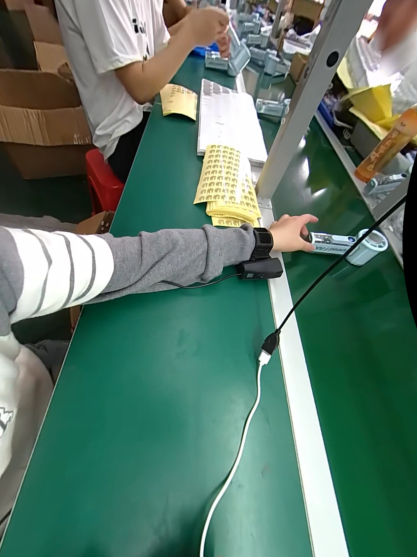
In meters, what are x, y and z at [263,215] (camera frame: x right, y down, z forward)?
(0.136, -0.154, 0.511)

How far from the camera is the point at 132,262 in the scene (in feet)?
0.89

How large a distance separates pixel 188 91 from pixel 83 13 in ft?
1.09

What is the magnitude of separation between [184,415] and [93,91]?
90.2cm

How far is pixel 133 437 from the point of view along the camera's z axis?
262mm

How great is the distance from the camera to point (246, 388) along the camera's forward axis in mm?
283

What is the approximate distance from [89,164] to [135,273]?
88.3 cm

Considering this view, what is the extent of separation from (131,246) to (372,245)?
1.475 ft

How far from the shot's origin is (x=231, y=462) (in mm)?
233

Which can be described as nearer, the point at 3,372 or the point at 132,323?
the point at 3,372

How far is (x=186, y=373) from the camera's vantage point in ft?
0.97

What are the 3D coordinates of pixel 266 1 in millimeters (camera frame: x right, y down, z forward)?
(495, -2346, 1786)

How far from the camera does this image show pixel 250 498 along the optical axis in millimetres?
220

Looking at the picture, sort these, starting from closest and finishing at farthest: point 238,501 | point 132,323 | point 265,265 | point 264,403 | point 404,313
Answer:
1. point 238,501
2. point 264,403
3. point 132,323
4. point 265,265
5. point 404,313

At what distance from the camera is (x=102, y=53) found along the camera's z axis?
540mm

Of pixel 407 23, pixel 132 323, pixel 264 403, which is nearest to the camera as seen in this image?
pixel 264 403

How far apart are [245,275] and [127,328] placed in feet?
0.68

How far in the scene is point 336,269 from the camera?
1.610 ft

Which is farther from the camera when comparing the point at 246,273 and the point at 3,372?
the point at 246,273

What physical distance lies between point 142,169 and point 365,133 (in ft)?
2.51

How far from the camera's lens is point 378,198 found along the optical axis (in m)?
0.58

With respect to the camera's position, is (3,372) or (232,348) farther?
(232,348)

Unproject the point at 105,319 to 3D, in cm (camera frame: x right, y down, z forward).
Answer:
(-15.1, 6.1, 29.8)
